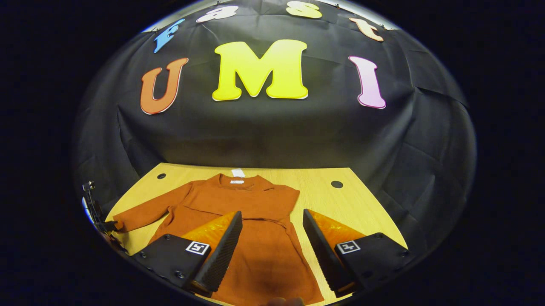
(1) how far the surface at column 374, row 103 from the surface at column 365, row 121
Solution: Looks like 0.122 m.
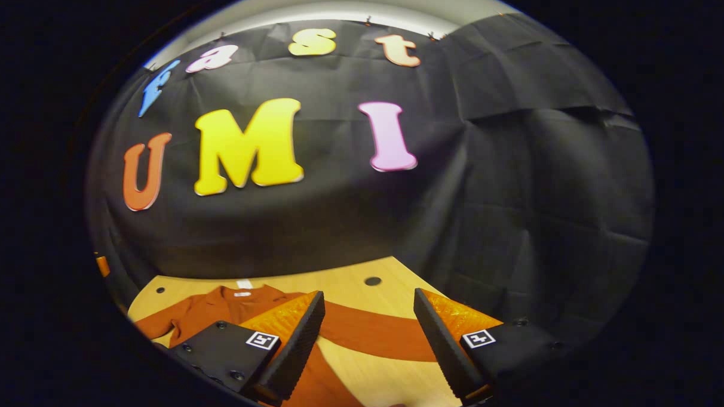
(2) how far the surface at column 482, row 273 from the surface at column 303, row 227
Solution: Looks like 0.798 m.
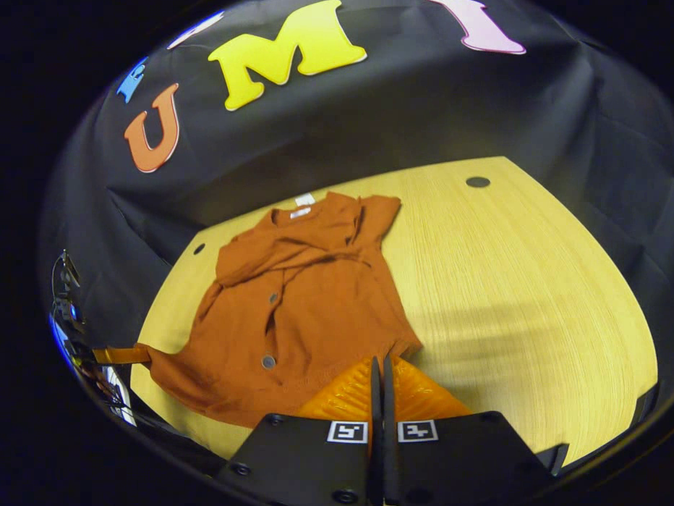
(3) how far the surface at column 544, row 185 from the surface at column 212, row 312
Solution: Looks like 1.099 m.
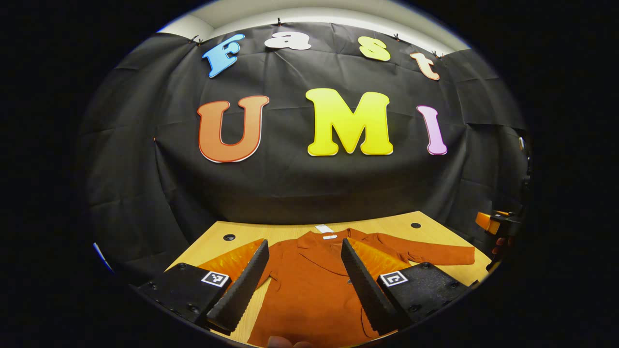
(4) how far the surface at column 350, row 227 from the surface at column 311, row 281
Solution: Looks like 0.319 m.
